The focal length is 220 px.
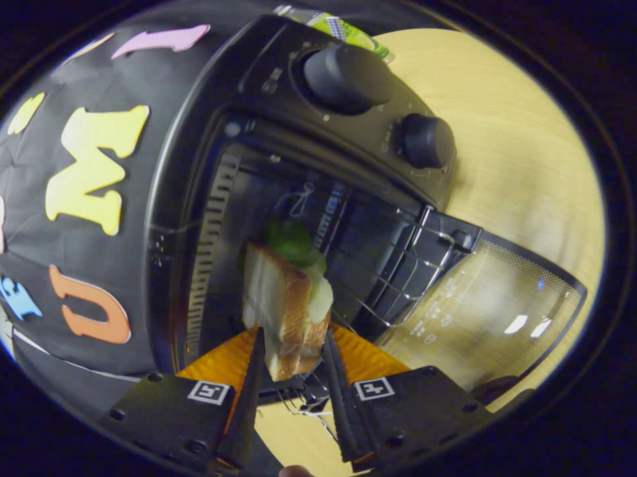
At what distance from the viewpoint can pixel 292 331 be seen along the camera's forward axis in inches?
4.34

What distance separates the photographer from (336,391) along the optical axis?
68 mm

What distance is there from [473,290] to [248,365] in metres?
0.165

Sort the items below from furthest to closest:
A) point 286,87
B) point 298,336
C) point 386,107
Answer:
point 298,336 → point 386,107 → point 286,87

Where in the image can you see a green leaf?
(291, 242)

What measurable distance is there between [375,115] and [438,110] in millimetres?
167

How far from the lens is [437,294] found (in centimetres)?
15.9

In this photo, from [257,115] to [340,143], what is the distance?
37 millimetres

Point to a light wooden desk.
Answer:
[523, 172]

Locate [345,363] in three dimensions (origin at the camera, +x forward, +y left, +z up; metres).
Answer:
(0.089, -0.015, -0.069)

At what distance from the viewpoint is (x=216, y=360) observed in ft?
0.267

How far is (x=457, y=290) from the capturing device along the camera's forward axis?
0.146m

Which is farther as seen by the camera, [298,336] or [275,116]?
[298,336]

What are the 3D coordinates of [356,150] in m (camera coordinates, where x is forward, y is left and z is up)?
(0.090, -0.018, 0.046)

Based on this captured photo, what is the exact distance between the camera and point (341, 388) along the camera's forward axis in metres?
0.068

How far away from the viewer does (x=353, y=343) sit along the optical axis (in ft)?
0.358

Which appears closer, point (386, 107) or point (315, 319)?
point (386, 107)

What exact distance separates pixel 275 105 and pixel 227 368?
5.09 inches

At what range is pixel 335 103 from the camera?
72 millimetres
